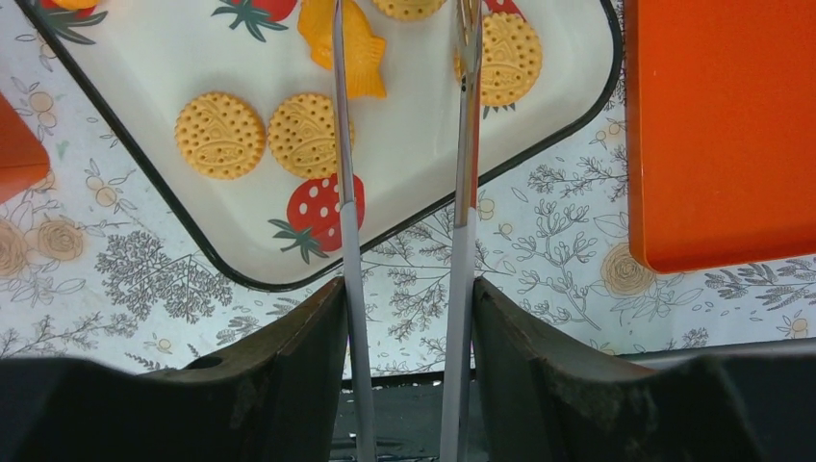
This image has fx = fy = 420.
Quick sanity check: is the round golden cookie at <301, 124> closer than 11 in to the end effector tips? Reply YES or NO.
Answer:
YES
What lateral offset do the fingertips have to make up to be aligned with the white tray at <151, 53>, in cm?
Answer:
14.5 cm left
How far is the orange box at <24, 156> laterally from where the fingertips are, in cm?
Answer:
21.7 cm left
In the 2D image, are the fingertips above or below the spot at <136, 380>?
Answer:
above
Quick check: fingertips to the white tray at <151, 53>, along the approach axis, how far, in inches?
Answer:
5.6 in
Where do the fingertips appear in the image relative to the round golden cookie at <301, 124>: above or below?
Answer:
below
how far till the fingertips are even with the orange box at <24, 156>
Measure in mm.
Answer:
100 mm
